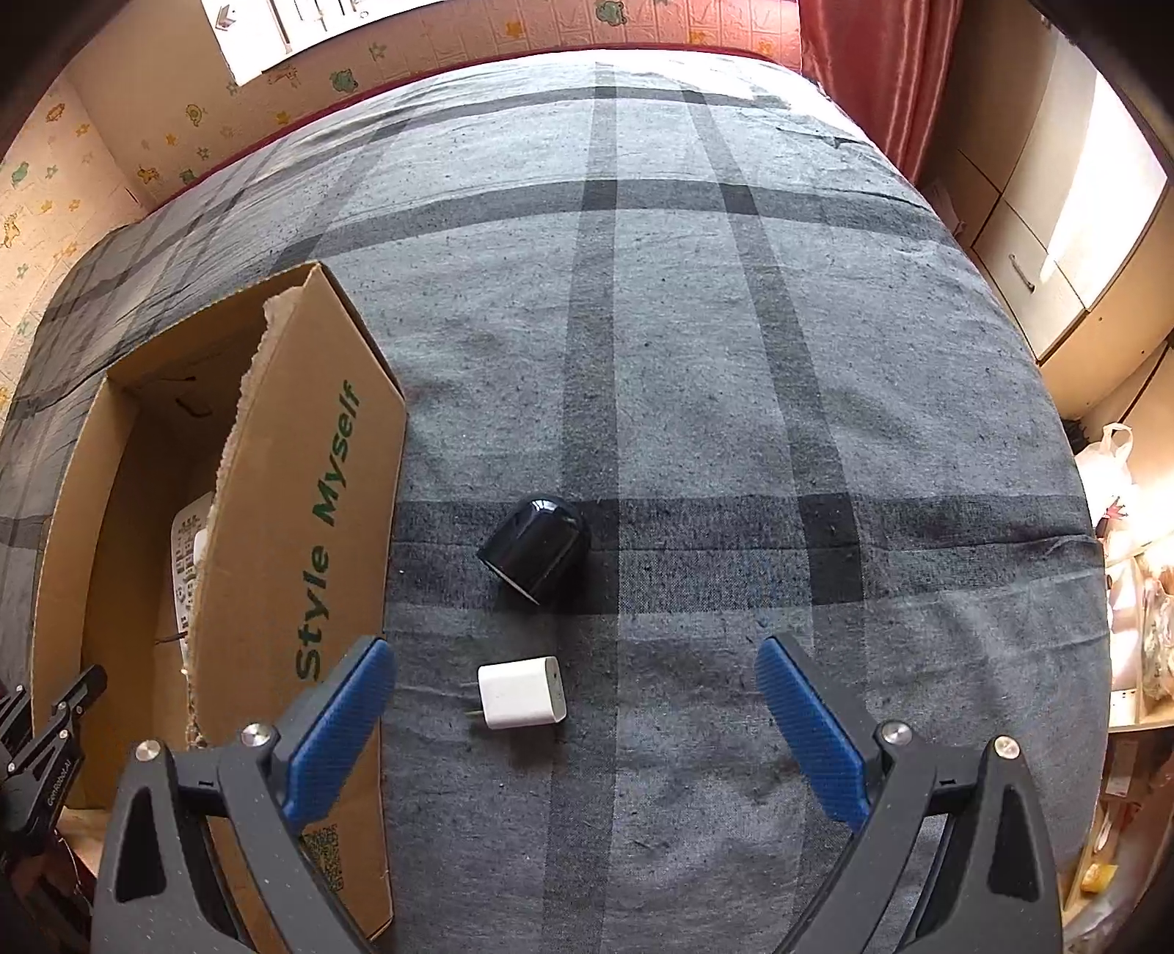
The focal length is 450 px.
1. Is the black cap located at 534,547 too wide to fit between the fingers when they open to 7 centimetres?
1) No
2) Yes
1
2. If someone slid the black cap located at 534,547 over to the white charger, would it travel up or down in the frame?
1) up
2) down
2
